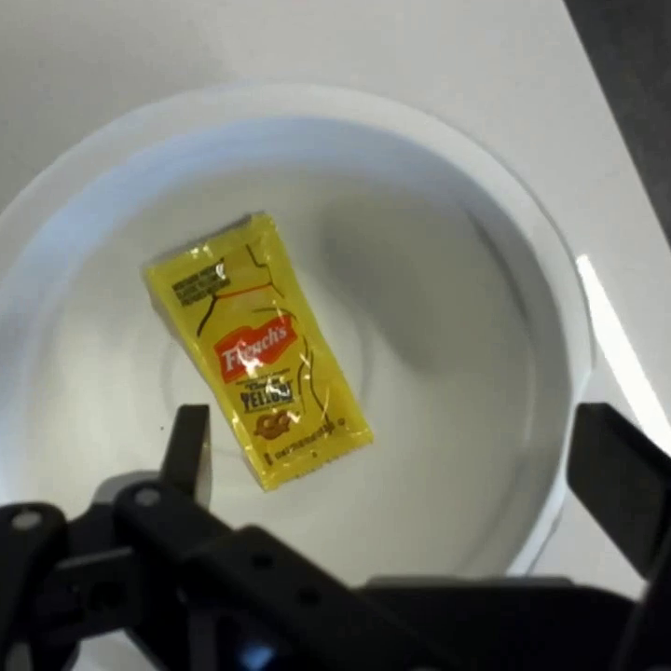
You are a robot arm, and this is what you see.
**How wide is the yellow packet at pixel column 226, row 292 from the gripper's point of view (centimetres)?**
About 3.7 centimetres across.

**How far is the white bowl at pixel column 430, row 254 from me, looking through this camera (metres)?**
It's roughly 0.195 metres from the lens.

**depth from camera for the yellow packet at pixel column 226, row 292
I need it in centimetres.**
19.4 centimetres.

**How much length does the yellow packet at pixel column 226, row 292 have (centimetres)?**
Roughly 7.9 centimetres at its longest.

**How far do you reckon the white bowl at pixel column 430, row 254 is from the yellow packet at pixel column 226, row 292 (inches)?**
2.3 inches or so.

